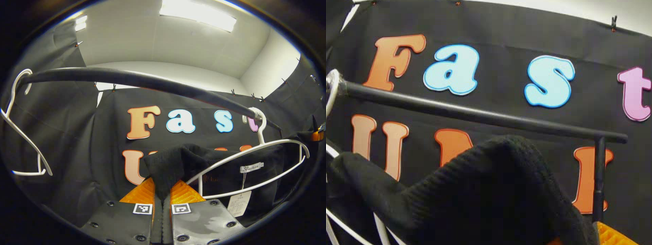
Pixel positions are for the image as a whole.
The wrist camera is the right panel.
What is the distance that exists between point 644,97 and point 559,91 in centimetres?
40.1

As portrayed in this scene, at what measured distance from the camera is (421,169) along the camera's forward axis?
86.9cm

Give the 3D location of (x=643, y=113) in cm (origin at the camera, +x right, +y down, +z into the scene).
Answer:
(66.0, -4.0, 81.0)

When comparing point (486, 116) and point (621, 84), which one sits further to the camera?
point (621, 84)

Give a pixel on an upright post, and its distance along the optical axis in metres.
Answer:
(598, 174), 0.313 metres

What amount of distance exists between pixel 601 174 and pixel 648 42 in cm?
101.7

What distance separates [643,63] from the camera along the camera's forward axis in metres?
0.86

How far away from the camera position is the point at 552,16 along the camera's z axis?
0.96 m

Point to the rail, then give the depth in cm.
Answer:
(448, 106), 25.6 cm

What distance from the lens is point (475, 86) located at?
92.8cm

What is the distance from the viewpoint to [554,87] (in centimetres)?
88.4

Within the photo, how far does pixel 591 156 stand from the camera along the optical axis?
809mm

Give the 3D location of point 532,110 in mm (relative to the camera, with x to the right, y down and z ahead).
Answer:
(169, -53, 870)

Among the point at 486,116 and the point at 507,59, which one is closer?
the point at 486,116

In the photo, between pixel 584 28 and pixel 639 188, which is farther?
pixel 584 28

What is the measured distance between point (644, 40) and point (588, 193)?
917 millimetres

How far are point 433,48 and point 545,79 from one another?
0.54 metres

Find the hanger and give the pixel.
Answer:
(354, 234)

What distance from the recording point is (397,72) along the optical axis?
3.169 ft

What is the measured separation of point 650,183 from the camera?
0.74 meters
